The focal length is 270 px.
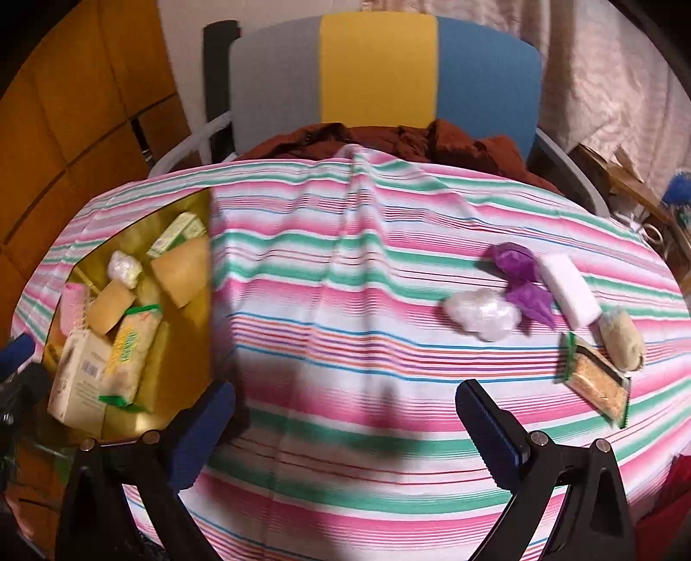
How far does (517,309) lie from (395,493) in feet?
0.576

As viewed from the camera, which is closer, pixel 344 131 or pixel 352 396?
pixel 352 396

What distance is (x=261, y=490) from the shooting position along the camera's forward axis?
0.468ft

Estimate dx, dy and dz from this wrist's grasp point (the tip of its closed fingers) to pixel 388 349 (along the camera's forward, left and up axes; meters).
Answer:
(0.069, -0.033, 0.000)

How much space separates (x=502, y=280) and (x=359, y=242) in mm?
156

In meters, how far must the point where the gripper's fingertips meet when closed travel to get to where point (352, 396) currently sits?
0.063

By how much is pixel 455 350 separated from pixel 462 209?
0.629ft

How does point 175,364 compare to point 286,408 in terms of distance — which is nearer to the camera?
point 286,408

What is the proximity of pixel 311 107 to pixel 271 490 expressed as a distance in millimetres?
989

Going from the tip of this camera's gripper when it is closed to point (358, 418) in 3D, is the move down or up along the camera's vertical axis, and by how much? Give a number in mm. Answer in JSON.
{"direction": "down", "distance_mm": 45}

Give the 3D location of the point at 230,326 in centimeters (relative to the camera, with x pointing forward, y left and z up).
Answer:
(21.4, 9.8, -2.2)

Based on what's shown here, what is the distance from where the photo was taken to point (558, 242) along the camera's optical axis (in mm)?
271

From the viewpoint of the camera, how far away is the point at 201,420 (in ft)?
0.253

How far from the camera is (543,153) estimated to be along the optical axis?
626 millimetres

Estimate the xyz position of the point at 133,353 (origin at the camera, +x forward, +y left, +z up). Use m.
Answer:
(0.179, 0.189, -0.046)

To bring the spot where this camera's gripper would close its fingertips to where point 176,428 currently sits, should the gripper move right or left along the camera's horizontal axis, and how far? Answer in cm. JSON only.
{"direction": "left", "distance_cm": 5.7}

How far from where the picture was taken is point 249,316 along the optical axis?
0.741 ft

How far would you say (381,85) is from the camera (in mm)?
630

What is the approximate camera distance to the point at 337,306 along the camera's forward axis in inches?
8.86

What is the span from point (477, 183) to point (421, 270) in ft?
0.700

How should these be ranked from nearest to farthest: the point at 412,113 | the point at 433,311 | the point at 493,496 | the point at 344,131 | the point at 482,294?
the point at 493,496 < the point at 482,294 < the point at 433,311 < the point at 344,131 < the point at 412,113

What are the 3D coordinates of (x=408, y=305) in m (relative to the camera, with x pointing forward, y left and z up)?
(0.228, -0.056, -0.003)

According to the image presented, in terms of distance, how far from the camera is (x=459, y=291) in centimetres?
23.6

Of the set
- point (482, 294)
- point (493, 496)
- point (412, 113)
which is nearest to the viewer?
point (493, 496)

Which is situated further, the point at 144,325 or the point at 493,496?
the point at 144,325

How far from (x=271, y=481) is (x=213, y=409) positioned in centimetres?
10.2

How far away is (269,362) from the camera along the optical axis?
199 millimetres
